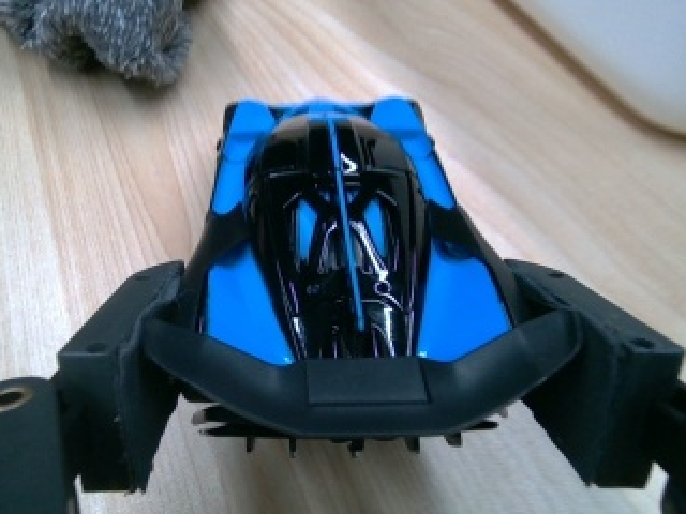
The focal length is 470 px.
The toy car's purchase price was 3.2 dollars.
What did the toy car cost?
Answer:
The toy car cost 3.2 dollars.
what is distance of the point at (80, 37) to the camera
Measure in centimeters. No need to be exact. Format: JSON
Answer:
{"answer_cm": 19}
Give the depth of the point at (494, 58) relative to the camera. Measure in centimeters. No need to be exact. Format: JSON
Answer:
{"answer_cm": 23}
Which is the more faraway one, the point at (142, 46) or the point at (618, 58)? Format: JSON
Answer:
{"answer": "point at (618, 58)"}
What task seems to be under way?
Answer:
Grasping a toy car
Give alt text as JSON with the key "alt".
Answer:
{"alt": "A blue and black toy car between black gripper jaws above a light wooden surface"}
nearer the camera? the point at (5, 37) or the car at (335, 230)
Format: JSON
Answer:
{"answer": "car at (335, 230)"}
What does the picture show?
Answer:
A blue and black toy sports car sits between the black jaws of a gripper over a light wood-grain surface, with something grey and fuzzy in the corner.
